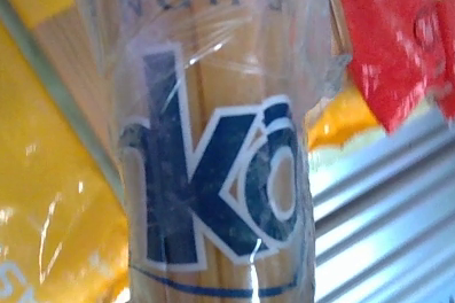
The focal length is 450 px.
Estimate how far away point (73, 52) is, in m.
0.206
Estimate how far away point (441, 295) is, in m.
0.340
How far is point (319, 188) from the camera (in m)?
0.288
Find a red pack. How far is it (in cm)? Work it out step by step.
Location: (391, 16)
Opposite edges: (353, 57), (440, 42)
Size in pixels = sqrt((440 - 353)^2 + (57 - 42)^2) = 88 px
Actual size: about 4.8 cm
Distance = focal length * actual size / size in pixels = 450 * 4.8 / 88 = 24.5 cm
